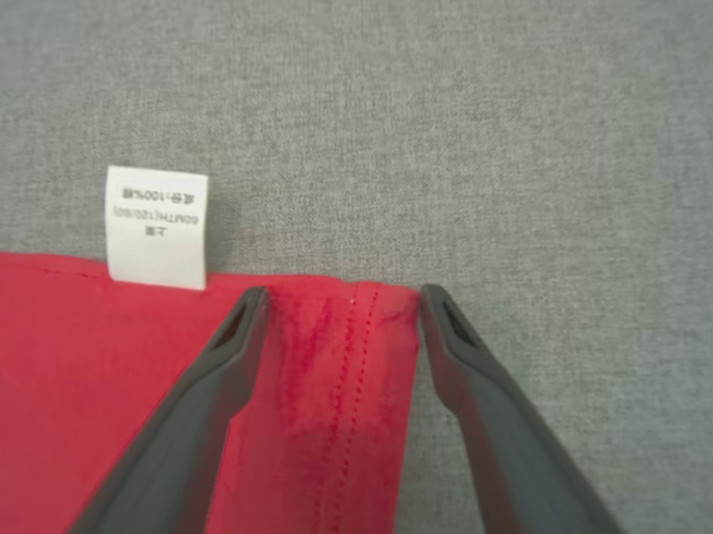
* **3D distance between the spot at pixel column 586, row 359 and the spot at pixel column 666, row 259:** 1.4 in.
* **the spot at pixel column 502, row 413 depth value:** 2.8 in.
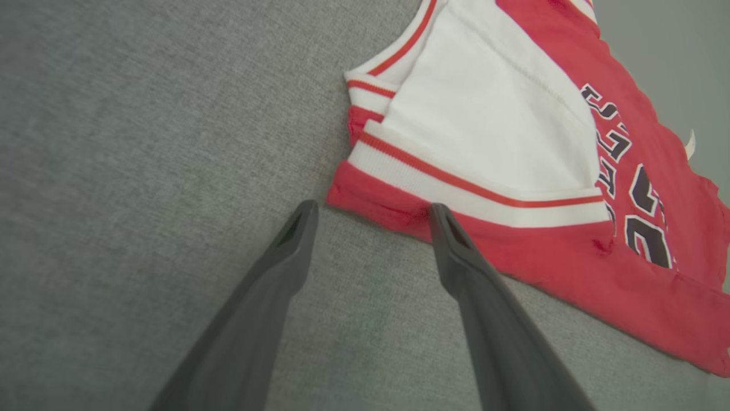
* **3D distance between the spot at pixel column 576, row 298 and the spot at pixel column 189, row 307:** 7.6 in.
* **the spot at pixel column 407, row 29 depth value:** 5.5 in.
